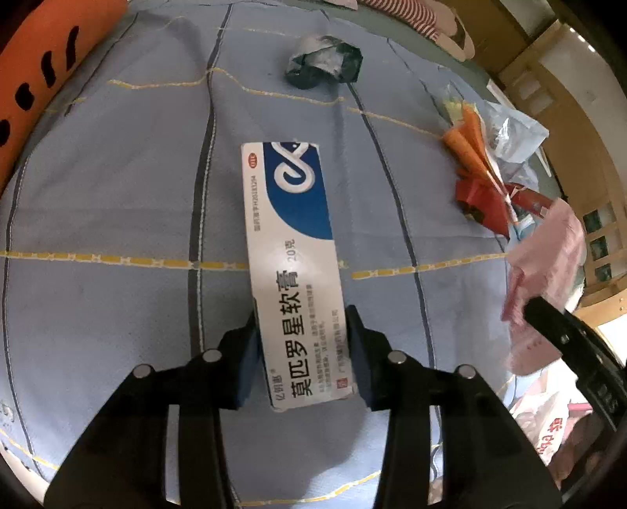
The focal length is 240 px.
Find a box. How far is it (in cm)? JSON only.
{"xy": [292, 266], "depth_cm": 10.6}
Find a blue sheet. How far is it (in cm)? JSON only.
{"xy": [118, 196], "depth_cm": 11.4}
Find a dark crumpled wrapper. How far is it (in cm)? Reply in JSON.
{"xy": [323, 61], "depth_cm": 16.3}
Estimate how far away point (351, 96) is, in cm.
20.8
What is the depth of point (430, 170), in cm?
21.2
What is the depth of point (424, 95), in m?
0.275
